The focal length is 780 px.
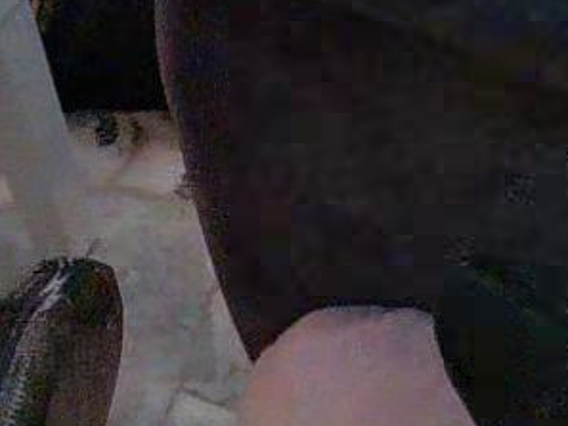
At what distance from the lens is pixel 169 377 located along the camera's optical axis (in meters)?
0.76

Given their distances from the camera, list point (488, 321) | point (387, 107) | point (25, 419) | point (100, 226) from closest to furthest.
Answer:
point (25, 419) < point (488, 321) < point (387, 107) < point (100, 226)

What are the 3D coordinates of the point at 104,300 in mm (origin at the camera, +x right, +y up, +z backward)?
(-22, -11, -92)

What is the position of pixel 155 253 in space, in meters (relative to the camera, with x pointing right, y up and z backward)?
(-0.141, -0.044, -0.842)

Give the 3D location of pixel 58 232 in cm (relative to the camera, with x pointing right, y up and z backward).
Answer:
(-23.2, -2.0, -78.1)

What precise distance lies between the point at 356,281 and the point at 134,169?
0.57 m

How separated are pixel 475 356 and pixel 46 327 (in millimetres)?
53

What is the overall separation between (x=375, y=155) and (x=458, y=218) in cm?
4.6

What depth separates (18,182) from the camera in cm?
73.3

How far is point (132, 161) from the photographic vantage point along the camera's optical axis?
0.92 metres

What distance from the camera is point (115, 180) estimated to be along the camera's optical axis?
90.3cm

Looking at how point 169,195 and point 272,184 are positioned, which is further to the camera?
point 169,195

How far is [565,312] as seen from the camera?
78 millimetres

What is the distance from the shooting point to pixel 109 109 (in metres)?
0.97

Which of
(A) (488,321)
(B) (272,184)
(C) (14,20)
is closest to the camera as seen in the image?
(A) (488,321)

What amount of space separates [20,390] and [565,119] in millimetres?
252

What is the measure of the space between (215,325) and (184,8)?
527 millimetres

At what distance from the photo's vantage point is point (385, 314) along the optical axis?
1.244ft

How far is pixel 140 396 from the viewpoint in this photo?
0.74m

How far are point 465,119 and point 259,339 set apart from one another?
220 mm

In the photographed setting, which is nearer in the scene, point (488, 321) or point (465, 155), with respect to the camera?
point (488, 321)

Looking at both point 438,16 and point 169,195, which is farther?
point 169,195

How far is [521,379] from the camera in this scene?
0.271 ft
